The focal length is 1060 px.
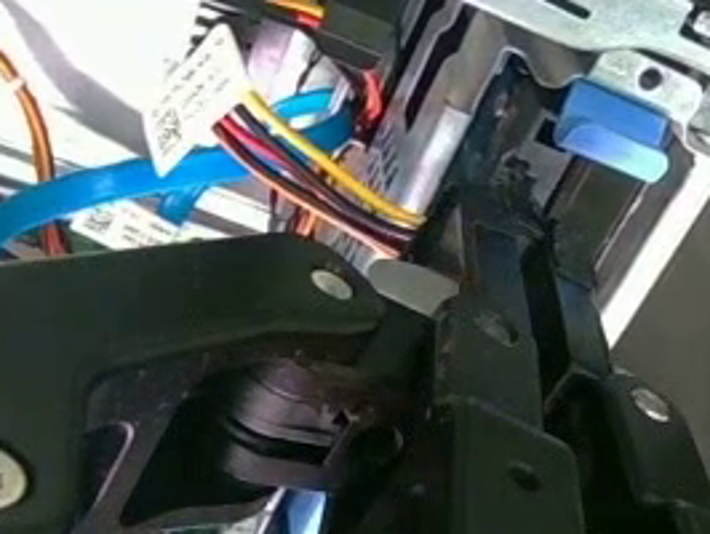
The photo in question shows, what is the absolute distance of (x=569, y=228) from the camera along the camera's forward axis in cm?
16.8

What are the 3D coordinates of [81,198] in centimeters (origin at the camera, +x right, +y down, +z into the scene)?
(-5.1, -1.2, 20.4)

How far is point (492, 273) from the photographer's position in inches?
5.26

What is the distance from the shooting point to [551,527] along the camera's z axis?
0.084 m

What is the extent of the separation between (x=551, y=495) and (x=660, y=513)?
19 mm

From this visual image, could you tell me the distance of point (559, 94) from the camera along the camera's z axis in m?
0.160

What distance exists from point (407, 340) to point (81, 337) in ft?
0.146

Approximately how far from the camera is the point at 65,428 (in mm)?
77

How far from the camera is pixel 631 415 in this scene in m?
0.125

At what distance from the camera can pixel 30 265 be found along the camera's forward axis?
9.2 centimetres

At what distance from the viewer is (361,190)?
16.1 cm

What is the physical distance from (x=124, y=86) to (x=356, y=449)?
22.5cm

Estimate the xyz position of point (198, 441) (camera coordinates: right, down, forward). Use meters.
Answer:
(-0.016, 0.018, 0.108)

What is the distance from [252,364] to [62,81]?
229mm

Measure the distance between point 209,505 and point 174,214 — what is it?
0.571 ft

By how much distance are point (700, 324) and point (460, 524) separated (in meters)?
0.195

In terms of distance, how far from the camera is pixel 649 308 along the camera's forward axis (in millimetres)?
291

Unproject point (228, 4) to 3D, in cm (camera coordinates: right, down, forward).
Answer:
(-2.0, -4.2, 17.6)
